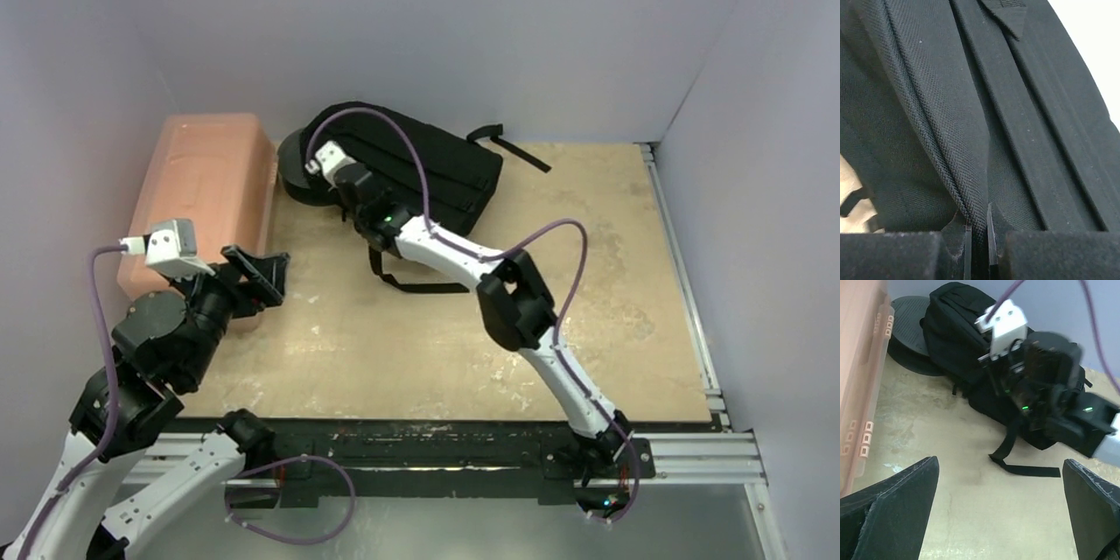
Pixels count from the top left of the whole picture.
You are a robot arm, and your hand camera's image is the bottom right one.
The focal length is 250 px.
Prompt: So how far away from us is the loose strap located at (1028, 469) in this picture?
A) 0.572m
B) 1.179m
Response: A

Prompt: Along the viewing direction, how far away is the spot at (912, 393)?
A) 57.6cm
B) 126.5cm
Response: A

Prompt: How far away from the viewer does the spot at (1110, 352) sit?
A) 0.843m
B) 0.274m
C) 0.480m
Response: A

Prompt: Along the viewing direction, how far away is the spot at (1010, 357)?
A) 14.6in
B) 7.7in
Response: A

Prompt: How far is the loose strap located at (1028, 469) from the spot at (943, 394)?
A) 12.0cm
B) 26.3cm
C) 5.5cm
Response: B

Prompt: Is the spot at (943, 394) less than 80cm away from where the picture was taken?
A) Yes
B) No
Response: A

